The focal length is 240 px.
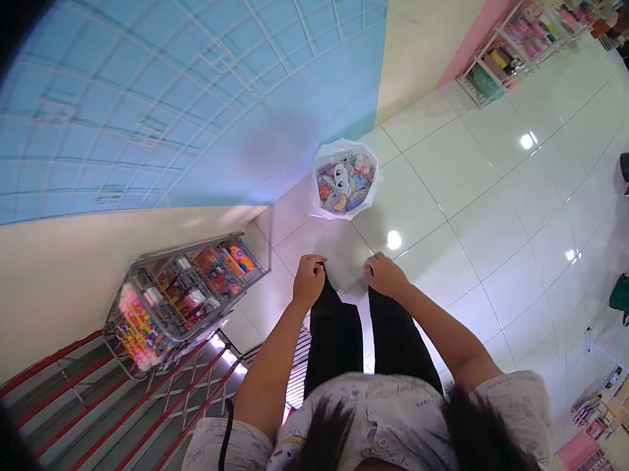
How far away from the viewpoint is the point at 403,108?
1.007 meters

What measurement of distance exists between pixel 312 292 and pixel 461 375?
358 millimetres

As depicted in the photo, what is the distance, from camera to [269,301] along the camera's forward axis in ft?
4.218

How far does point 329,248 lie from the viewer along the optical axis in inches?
46.08

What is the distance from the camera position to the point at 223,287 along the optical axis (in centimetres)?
98.8

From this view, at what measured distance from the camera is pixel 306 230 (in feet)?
3.884

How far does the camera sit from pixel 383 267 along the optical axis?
535 millimetres

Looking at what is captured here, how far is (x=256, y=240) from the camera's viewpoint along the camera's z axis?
1235mm

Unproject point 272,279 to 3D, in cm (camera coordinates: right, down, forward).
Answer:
(-22.6, 23.4, 126.1)

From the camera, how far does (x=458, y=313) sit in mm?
1080

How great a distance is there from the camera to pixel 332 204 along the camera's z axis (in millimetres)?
978

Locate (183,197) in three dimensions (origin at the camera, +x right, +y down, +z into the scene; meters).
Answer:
(-0.327, -0.096, 0.533)

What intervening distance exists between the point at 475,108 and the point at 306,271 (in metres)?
1.175

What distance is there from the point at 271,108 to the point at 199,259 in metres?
0.753

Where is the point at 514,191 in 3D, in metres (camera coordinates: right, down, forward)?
(1.046, -0.251, 0.943)

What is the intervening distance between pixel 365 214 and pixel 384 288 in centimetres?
67.2
